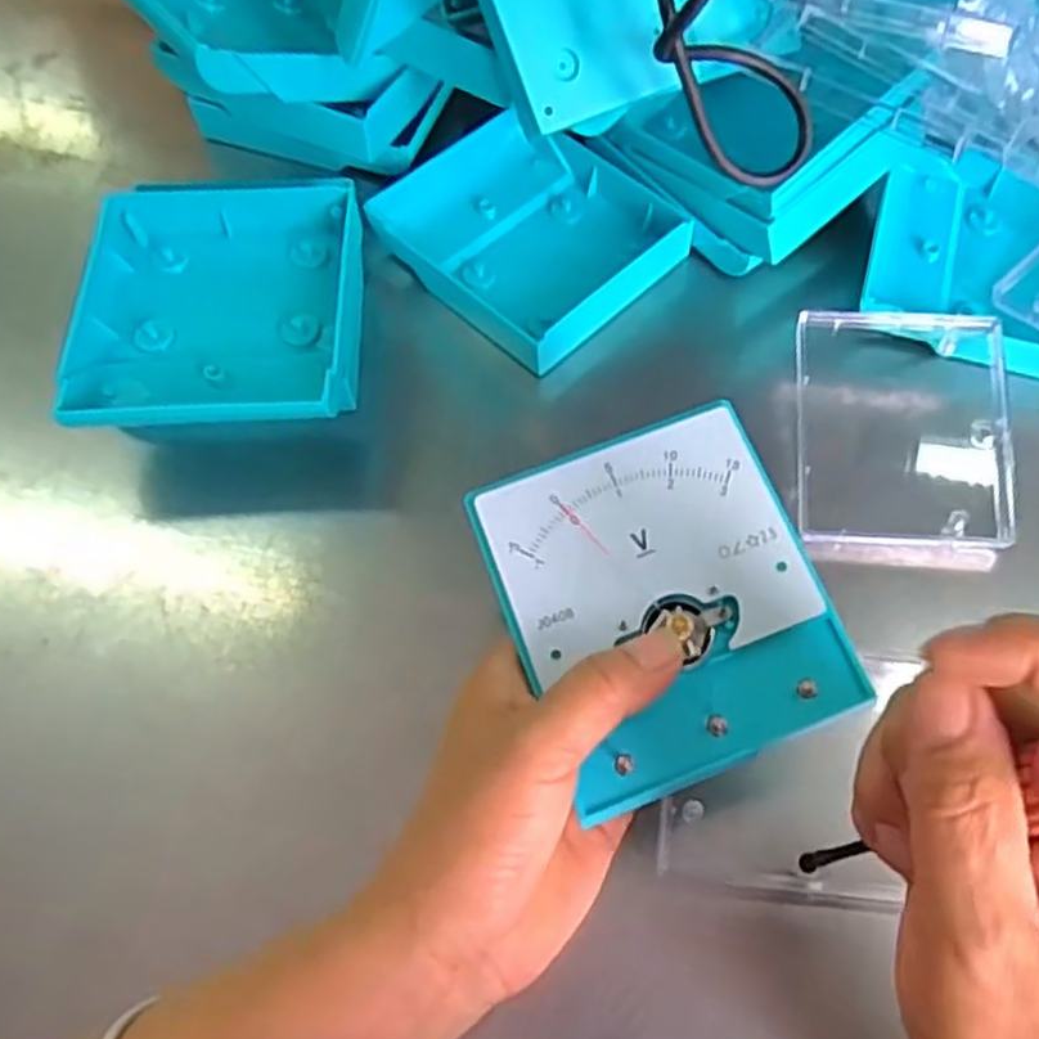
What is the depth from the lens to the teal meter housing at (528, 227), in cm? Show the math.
Edges: (449, 146), (617, 315)
Real span across the view ≈ 11.2 cm
Span in pixels = sqrt((617 - 449)^2 + (315 - 146)^2) = 238 px
Focal length ≈ 940 px
Distance = focal length * real span / span in pixels = 940 * 11.2 / 238 = 44.2 cm
